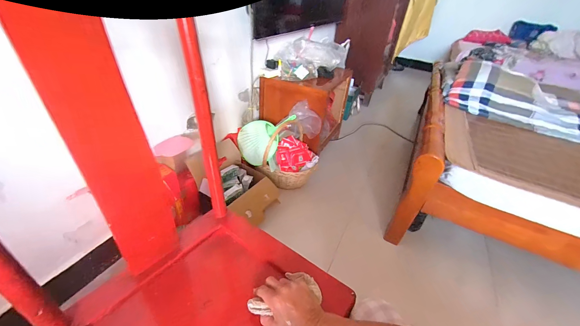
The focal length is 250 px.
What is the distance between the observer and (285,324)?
1.363ft

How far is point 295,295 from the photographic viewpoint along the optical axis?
446 mm

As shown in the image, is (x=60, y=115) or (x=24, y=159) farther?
(x=24, y=159)

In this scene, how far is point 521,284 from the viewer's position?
997 mm

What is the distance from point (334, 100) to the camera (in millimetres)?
1747

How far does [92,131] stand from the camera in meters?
0.384

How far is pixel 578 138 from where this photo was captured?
1.251 m

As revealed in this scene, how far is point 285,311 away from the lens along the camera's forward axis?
0.423m

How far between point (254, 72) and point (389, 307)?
131.3cm

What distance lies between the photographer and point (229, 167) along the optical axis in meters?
1.228

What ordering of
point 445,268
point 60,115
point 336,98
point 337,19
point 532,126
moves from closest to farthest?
1. point 60,115
2. point 445,268
3. point 532,126
4. point 336,98
5. point 337,19

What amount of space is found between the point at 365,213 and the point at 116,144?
112.4cm

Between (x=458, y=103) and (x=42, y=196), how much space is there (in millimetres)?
1872

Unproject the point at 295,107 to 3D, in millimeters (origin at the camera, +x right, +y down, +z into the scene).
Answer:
(28, -296, 1341)

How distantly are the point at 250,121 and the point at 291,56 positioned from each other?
44.4cm

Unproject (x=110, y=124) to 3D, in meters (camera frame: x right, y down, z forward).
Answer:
(-0.285, -0.061, 0.401)

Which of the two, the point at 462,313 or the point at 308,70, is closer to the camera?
the point at 462,313

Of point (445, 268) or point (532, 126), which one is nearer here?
point (445, 268)

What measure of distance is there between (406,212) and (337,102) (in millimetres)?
959

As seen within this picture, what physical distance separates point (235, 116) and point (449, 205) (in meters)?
1.092

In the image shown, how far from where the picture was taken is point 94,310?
0.466 metres

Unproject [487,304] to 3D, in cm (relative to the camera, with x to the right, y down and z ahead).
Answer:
(78.4, 56.4, 100.5)

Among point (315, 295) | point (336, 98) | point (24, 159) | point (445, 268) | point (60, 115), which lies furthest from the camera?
point (336, 98)
